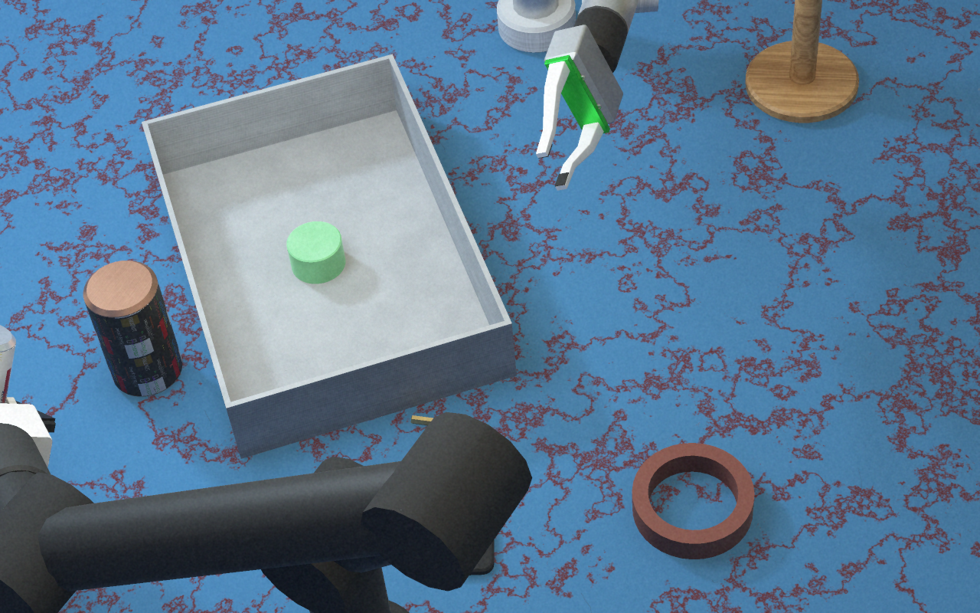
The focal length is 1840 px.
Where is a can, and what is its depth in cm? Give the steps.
Location: (133, 327)
Edges: (111, 262), (155, 393)
Size in the image = √((155 − 111)² + (393 − 262)²) = 138 px
True size ≈ 13.1 cm
Distance from the camera = focal length × true size ÷ size in the image = 1840 × 13.1 ÷ 138 = 174.7 cm
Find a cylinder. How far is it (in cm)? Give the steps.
Location: (316, 252)
Edges: (310, 222), (322, 283)
Size in the image = √((322 − 310)² + (283 − 222)²) = 62 px
True size ≈ 6.0 cm
Distance from the camera = focal length × true size ÷ size in the image = 1840 × 6.0 ÷ 62 = 178.1 cm
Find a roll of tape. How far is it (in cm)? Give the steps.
Location: (690, 539)
Edges: (632, 501), (753, 501)
Size in the image = 753 − 632 = 121 px
True size ≈ 10.1 cm
Distance from the camera = focal length × true size ÷ size in the image = 1840 × 10.1 ÷ 121 = 153.6 cm
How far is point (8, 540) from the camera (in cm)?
129.9
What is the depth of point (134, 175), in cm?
188.3
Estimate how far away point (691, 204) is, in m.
1.804
